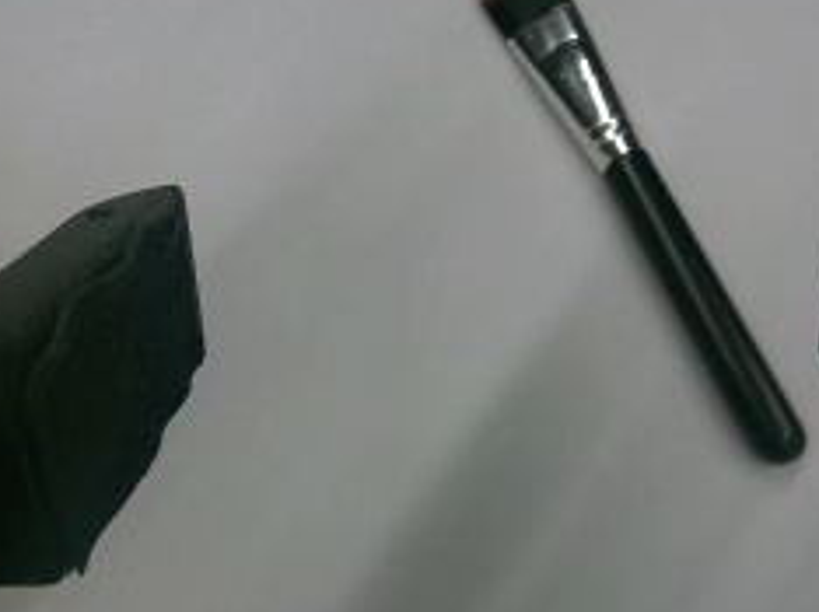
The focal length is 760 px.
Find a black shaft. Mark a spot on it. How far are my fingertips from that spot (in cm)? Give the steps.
Where the fingertips would meet: pixel (530, 272), depth ≈ 11.2 cm
Black shaft: pixel (694, 292), depth ≈ 17.2 cm
Ahead = object depth - fingertip depth = 17.2 - 11.2 = 6.0 cm
Right of the fingertips ≈ 4.3 cm
Down from the fingertips ≈ 0.5 cm
Total distance = √(ahead² + right² + down²) = √(6.0² + 4.3² + 0.5²) = 7.4 cm
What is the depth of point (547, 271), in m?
0.179
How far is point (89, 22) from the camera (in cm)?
20.6
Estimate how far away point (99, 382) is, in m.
0.076
